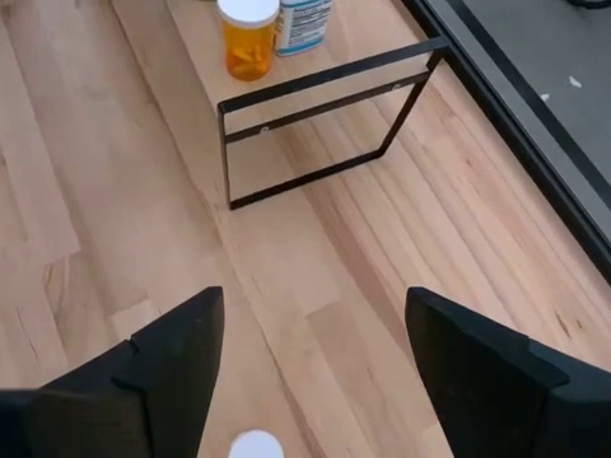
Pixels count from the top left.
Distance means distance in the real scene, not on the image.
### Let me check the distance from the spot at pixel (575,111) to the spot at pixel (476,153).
Approximately 1.50m

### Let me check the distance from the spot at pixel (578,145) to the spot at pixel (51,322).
Approximately 1.85m

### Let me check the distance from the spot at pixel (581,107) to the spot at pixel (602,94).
Approximately 0.13m

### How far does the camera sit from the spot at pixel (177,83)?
Approximately 0.52m

